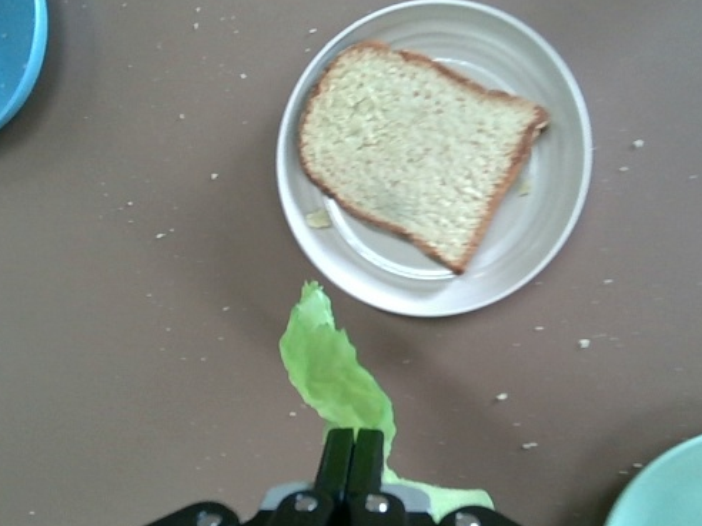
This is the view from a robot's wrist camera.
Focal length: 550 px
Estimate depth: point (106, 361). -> 44.9cm.
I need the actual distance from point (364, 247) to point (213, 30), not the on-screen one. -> 19.7cm.
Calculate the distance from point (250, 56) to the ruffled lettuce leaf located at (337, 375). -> 31.2cm.
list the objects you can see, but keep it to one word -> Sandwich-making
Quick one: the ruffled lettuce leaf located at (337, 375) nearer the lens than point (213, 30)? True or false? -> True.
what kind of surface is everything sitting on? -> A plain brownish-grey tabletop scattered with crumbs.
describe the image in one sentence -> A black gripper holds a piece of green lettuce near a white plate with a slice of bread on it, with parts of a blue and a teal dish at the edges.
